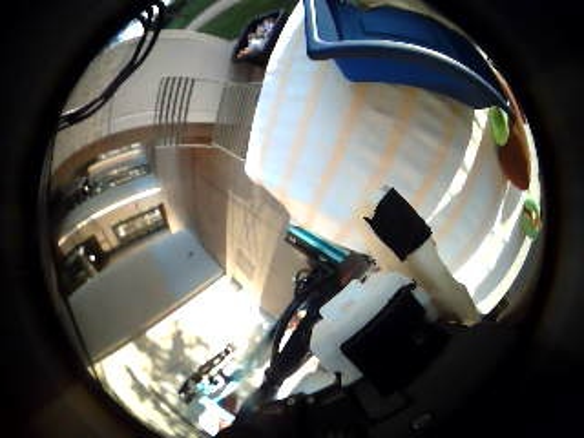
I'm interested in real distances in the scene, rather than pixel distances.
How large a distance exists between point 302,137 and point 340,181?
0.09m

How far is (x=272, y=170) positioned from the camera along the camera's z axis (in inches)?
10.06

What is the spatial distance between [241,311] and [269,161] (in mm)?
3214

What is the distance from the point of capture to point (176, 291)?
2159mm

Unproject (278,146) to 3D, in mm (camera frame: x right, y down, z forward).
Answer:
(-23, -123, 232)

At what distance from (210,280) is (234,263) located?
37.44 inches

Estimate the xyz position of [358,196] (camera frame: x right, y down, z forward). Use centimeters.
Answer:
(9.9, -2.9, 19.1)

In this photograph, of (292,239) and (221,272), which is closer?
(292,239)

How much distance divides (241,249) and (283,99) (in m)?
2.14

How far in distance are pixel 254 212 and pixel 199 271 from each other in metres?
2.44

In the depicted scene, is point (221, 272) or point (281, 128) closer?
point (281, 128)

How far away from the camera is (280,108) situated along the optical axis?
0.20m

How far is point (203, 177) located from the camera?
203.3 centimetres

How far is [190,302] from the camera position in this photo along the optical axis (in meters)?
2.15

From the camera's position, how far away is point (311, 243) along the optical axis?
352 millimetres

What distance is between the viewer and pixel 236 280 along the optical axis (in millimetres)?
2704

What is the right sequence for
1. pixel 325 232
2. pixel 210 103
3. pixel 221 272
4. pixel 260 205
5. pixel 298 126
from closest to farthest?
1. pixel 298 126
2. pixel 325 232
3. pixel 210 103
4. pixel 260 205
5. pixel 221 272

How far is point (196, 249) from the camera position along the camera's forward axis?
10.041ft

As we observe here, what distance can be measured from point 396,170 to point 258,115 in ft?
0.84

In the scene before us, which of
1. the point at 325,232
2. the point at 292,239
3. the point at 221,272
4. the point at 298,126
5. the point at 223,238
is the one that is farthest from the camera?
the point at 221,272

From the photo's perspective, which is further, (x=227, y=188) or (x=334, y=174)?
(x=227, y=188)

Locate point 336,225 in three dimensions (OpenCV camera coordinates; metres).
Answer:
(0.077, 0.016, 0.228)

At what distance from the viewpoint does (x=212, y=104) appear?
87.8cm
